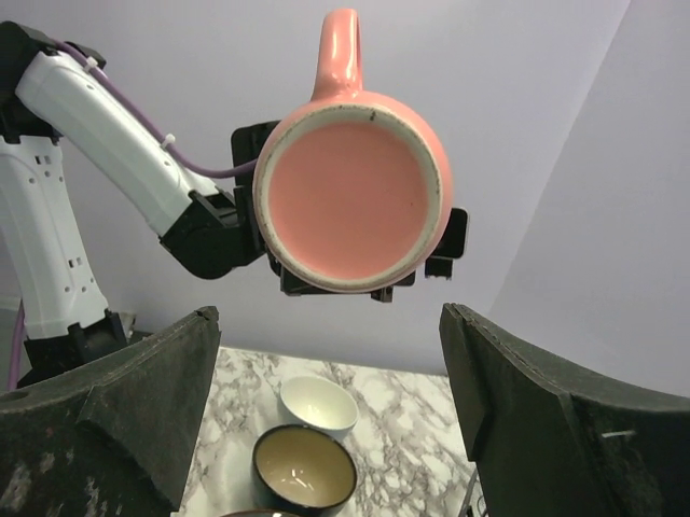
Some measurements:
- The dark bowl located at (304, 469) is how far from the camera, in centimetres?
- Around 52.0 centimetres.
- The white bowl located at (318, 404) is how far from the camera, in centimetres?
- Around 64.0 centimetres.
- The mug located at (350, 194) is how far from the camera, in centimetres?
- Around 12.8 centimetres.
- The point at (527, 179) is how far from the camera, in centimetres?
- Around 90.4 centimetres.
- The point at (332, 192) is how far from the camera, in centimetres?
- Around 12.9 centimetres.
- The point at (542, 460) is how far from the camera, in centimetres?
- Around 7.5 centimetres.
